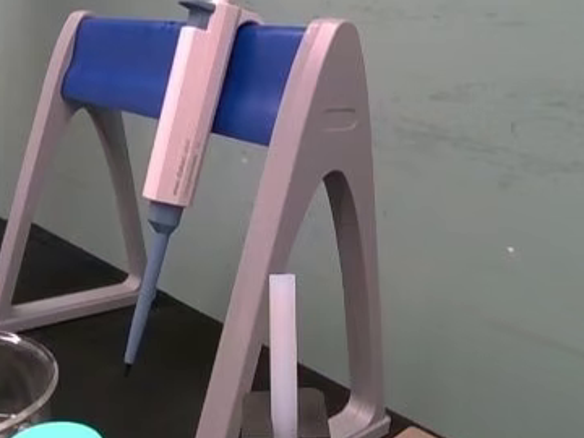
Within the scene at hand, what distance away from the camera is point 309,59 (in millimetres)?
322

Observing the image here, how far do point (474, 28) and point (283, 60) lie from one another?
39.7 cm

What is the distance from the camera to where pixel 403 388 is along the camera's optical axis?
0.814 m

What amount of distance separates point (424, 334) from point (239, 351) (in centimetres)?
48.7

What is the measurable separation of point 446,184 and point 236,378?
45.7 centimetres

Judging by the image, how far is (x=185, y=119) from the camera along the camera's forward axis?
1.170 ft

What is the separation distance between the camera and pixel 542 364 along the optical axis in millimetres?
689

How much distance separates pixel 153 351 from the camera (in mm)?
528

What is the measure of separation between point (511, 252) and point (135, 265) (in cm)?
38.9

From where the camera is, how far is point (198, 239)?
1.017m

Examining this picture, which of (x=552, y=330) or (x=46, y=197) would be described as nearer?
(x=552, y=330)

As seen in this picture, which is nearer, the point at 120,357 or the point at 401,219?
the point at 120,357

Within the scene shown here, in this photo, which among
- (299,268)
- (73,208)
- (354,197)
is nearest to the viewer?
(354,197)

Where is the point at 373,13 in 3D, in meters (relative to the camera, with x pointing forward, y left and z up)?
(0.746, -0.096, 0.242)

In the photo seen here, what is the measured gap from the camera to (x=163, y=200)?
0.360 metres

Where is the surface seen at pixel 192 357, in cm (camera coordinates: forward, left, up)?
(52.5, 8.2, -11.3)

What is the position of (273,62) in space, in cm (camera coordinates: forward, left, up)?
(35.0, 1.1, 8.7)

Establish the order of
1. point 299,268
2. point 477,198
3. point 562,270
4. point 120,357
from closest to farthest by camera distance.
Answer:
point 120,357 < point 562,270 < point 477,198 < point 299,268

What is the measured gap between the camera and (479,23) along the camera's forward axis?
2.190 feet

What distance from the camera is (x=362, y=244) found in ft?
1.252

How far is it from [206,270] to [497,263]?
1.559 ft

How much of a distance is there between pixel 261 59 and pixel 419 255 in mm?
458

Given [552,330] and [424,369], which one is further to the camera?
[424,369]
